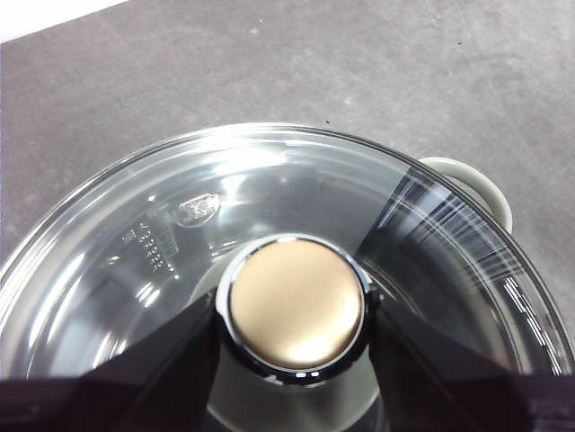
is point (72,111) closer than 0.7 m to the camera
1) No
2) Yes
2) Yes
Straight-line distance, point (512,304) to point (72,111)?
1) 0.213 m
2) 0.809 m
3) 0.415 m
3) 0.415 m
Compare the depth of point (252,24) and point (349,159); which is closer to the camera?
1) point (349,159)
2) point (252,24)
1) point (349,159)
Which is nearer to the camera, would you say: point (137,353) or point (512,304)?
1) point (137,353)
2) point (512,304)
1) point (137,353)
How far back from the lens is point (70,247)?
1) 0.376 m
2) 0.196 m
2) 0.196 m
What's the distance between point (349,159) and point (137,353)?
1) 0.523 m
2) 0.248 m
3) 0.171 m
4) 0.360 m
3) 0.171 m
